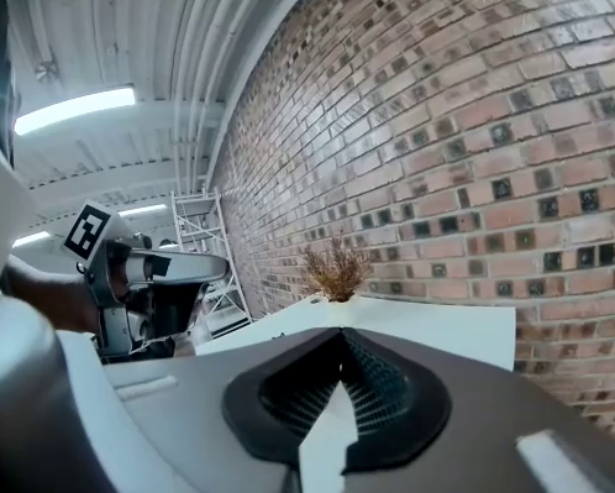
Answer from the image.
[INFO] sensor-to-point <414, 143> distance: 40 cm
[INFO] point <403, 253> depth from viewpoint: 51 cm
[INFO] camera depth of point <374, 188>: 54 cm
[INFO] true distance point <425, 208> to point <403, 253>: 16 cm
